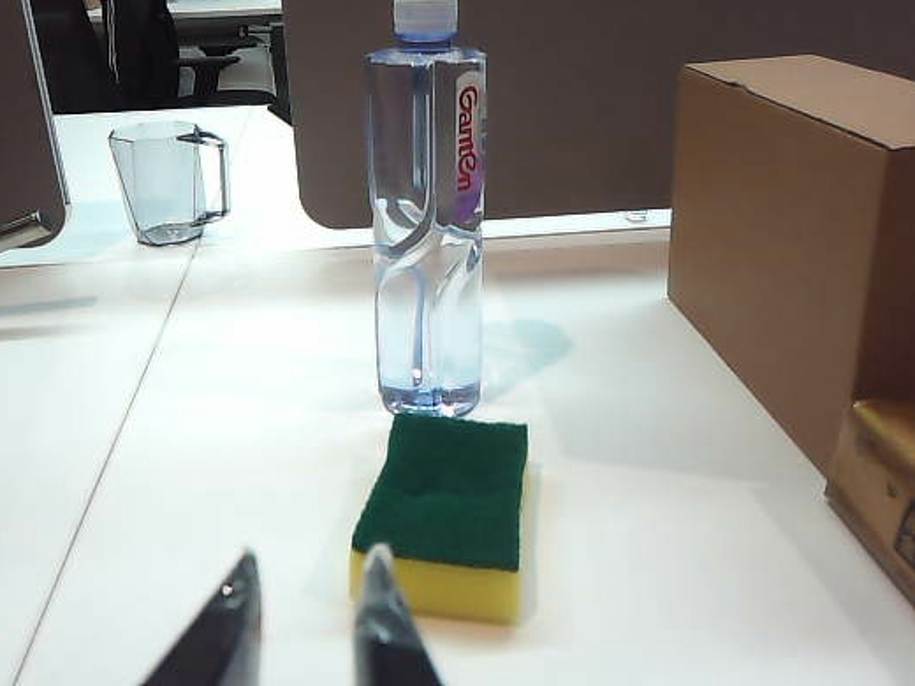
gap fingertips the box located at column 803, row 259: 0.378 m
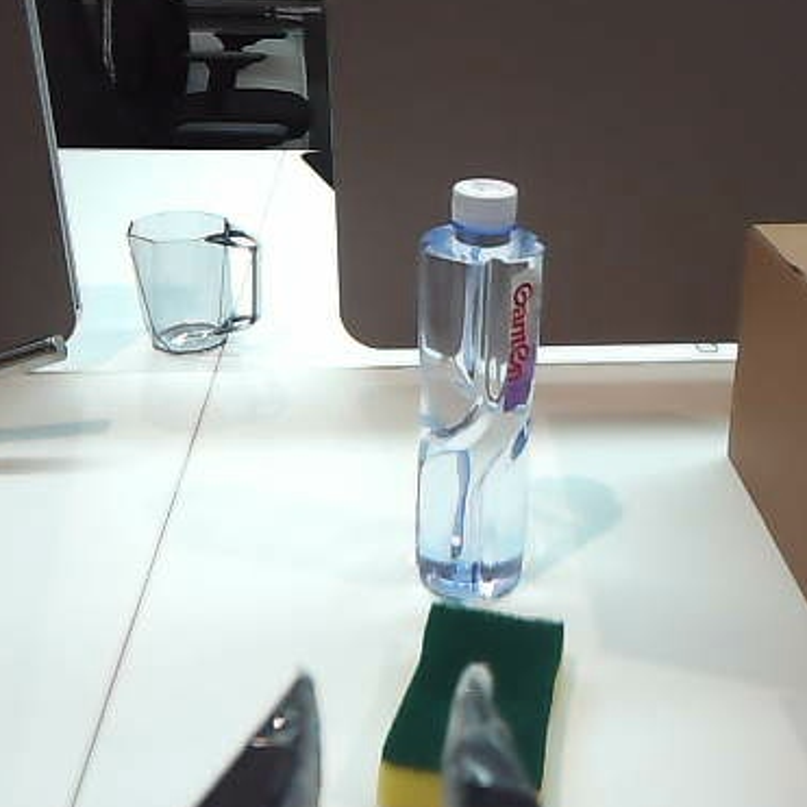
gap fingertips the bottle located at column 477, row 262: 0.386 m
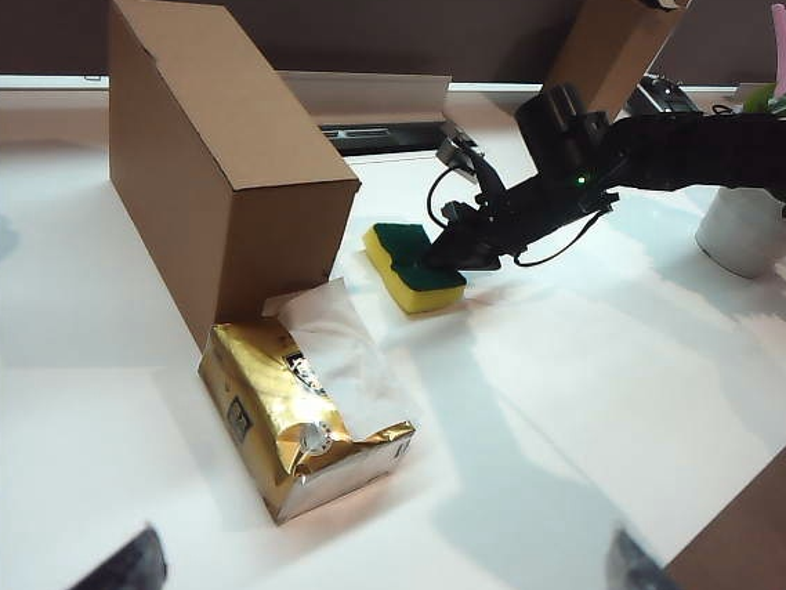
gap fingertips the tissue pack located at column 301, row 455: 0.321 m
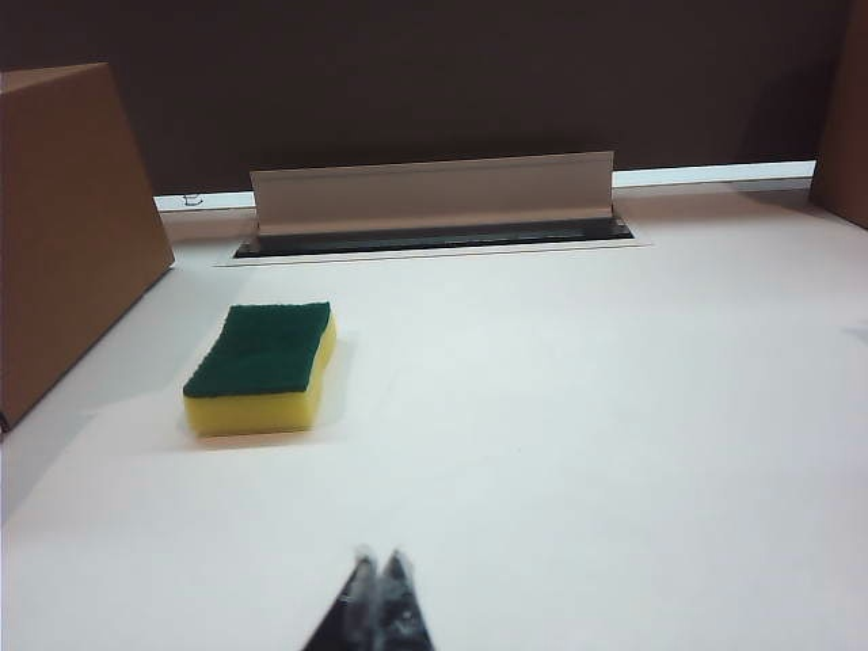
gap fingertips the sponge located at column 258, row 383: 0.268 m
